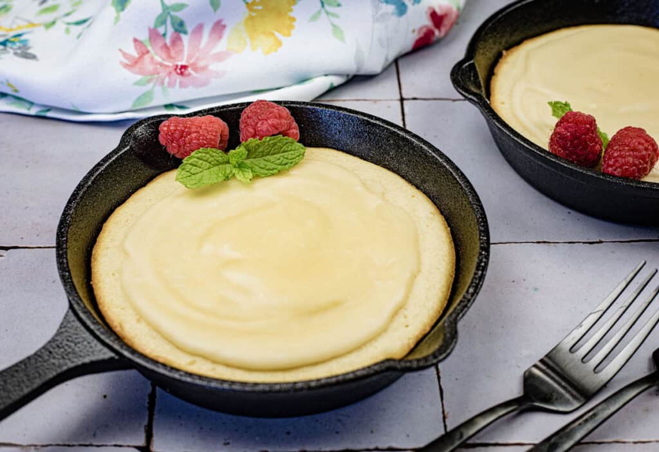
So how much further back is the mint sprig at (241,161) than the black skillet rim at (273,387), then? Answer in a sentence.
The mint sprig at (241,161) sits 8 cm further back.
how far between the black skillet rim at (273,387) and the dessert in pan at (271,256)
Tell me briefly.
Around 6 cm.
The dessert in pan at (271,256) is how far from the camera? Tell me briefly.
Looks like 37 cm.
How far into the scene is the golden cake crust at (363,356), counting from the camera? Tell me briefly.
Roughly 35 cm.
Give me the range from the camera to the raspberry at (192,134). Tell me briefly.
40 cm.
